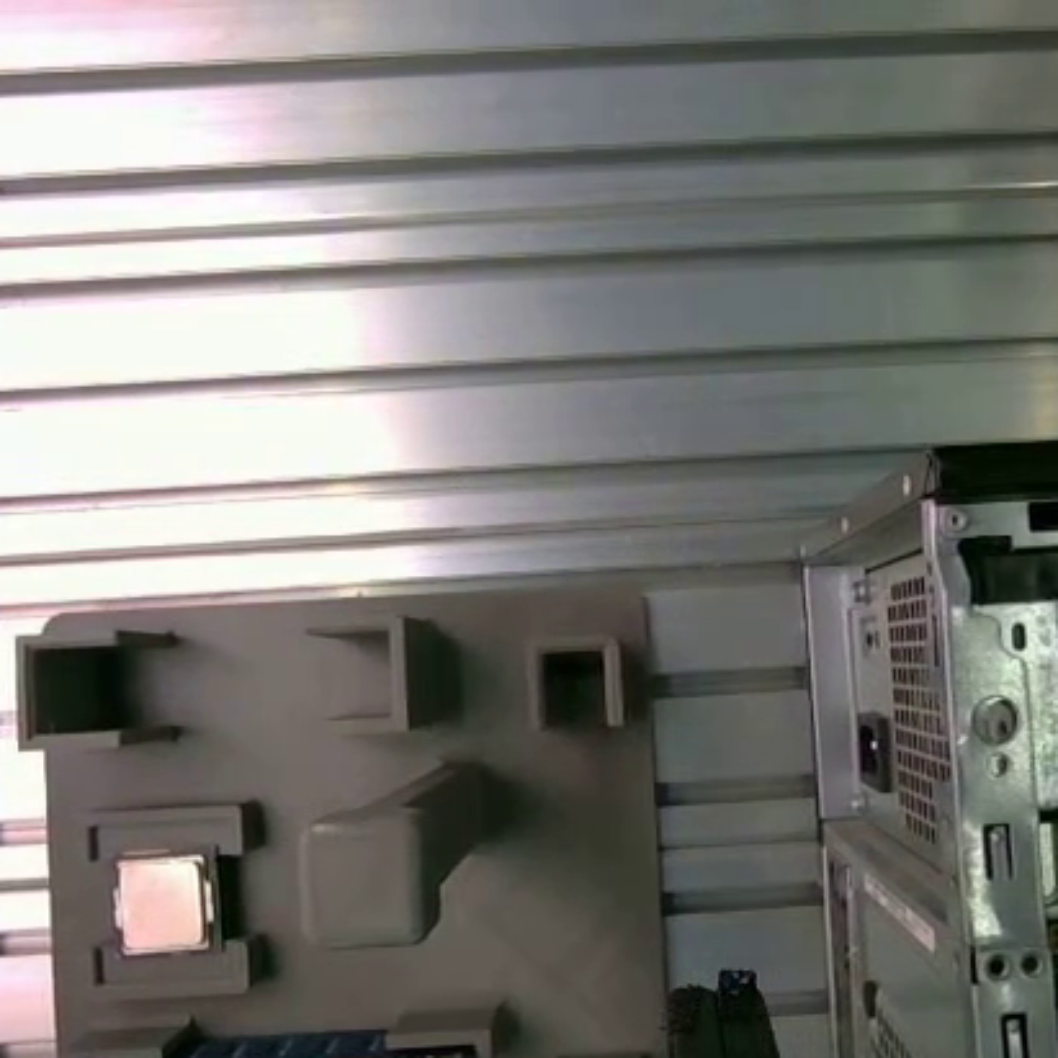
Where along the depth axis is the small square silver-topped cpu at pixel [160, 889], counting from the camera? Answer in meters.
0.351 m.

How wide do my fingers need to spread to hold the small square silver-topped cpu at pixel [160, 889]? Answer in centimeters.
3.4 cm.

